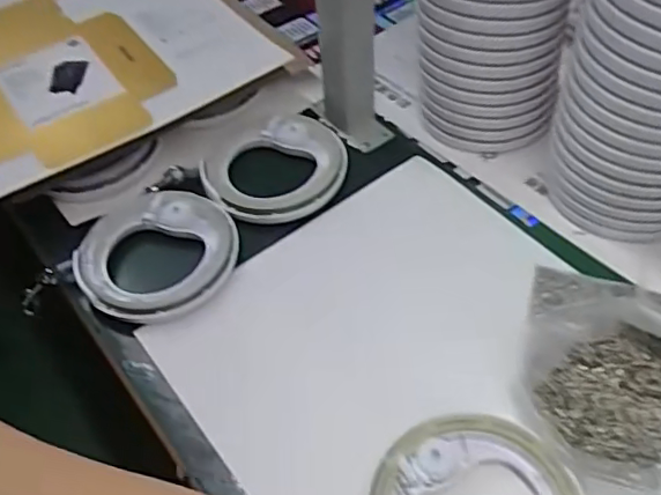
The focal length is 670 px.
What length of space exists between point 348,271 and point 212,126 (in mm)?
211

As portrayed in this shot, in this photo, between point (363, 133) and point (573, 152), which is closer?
point (573, 152)

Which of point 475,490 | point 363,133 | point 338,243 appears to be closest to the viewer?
point 475,490

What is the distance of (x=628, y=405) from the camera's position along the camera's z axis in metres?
0.460

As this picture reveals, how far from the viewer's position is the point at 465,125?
66.4 cm

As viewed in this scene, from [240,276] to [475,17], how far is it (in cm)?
29.5

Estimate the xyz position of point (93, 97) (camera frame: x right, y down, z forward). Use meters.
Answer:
(-0.228, -0.144, 0.644)

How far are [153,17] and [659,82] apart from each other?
1.660 feet

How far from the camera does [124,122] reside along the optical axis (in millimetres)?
624

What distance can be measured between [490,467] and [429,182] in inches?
10.69

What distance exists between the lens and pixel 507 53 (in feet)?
1.963

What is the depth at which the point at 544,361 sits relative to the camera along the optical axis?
47.6 centimetres

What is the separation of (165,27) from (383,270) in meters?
0.357

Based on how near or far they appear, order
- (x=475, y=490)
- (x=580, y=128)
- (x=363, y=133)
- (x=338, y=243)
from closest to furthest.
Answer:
(x=475, y=490) < (x=580, y=128) < (x=338, y=243) < (x=363, y=133)

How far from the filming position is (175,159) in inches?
24.76

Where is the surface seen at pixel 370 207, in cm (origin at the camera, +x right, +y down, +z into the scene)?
(3.6, -3.6, 60.7)

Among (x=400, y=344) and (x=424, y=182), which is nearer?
(x=400, y=344)

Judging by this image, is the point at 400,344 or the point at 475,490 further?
the point at 400,344

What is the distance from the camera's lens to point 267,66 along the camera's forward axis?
656 millimetres

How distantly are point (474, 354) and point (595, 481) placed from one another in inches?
5.62

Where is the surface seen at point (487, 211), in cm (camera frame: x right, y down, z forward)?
(13.9, -3.2, 59.8)

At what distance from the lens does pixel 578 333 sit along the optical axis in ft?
1.554

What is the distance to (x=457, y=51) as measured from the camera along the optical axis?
597mm
